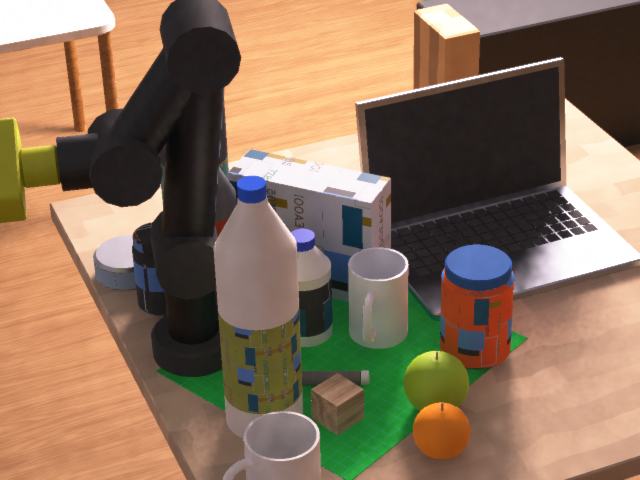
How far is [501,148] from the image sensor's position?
2076 mm

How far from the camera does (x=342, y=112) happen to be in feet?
12.62

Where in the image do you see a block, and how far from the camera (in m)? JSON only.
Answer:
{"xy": [337, 404], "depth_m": 1.705}

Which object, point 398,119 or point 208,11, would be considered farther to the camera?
point 398,119

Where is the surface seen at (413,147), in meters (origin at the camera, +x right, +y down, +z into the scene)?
(0.123, -0.122, 2.024)

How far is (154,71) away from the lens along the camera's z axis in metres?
1.64

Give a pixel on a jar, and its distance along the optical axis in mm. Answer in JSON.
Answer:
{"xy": [477, 306], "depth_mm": 1762}

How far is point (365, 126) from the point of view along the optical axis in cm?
198.6

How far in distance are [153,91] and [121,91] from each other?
2370 millimetres

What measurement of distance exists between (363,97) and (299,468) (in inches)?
94.80

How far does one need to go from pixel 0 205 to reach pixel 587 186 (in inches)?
34.92

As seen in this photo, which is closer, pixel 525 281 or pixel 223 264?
pixel 223 264

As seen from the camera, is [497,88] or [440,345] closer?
[440,345]

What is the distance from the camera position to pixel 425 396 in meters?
1.71

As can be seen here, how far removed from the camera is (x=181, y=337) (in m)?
1.81

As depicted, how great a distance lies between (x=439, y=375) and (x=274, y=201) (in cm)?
33.5

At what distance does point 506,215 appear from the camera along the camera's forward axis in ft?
6.82

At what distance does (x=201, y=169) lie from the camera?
1.69m

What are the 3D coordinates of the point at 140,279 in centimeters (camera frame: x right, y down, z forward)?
(-22.1, 4.9, 190.0)
